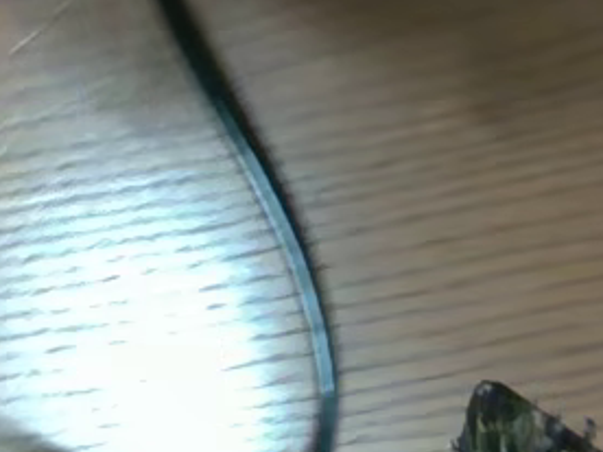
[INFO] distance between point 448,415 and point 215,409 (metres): 0.053
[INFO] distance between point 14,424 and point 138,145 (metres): 0.077
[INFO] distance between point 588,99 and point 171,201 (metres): 0.083
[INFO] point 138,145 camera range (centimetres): 13.9
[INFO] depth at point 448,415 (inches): 6.6
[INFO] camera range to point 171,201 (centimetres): 14.4
